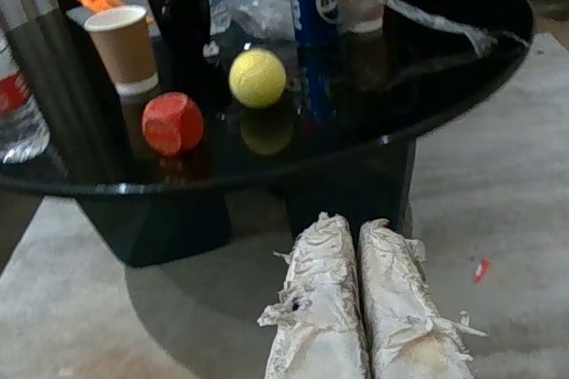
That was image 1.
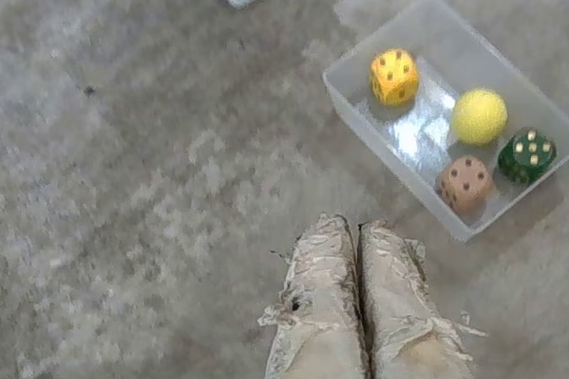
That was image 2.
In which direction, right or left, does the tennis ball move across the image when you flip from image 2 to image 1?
Left
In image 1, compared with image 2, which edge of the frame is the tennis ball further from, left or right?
Right
